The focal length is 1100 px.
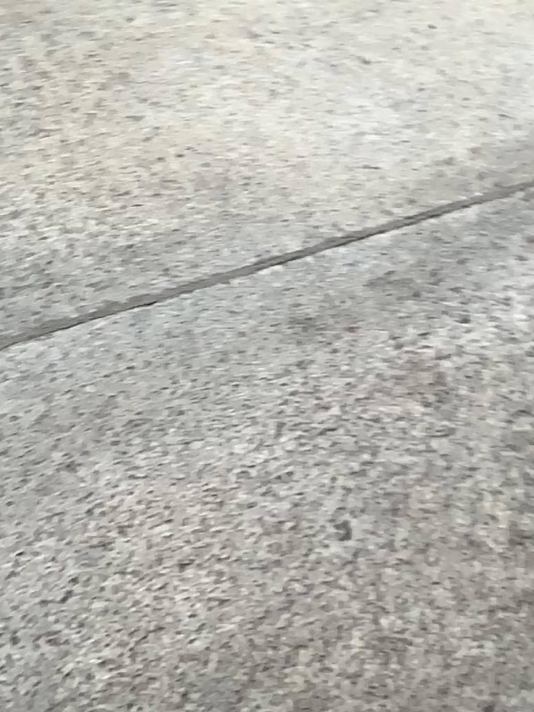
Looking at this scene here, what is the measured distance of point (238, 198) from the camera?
2383 millimetres

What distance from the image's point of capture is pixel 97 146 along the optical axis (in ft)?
8.44

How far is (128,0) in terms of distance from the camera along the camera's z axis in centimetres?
315

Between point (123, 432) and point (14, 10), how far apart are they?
5.68 feet

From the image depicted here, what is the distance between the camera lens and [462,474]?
1.78m

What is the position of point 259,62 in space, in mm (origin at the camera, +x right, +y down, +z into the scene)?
(-20, -757, 2826)

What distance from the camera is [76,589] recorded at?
5.48 ft

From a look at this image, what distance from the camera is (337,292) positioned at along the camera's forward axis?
213 centimetres

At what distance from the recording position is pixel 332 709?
1496 mm

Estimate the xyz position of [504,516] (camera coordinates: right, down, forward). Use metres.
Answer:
(0.37, 0.25, 1.72)

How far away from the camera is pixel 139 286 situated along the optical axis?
218 centimetres

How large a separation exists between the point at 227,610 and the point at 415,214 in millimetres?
1019

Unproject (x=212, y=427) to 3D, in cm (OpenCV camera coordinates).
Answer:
(-9, 12, 189)

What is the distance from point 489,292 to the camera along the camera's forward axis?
2106mm
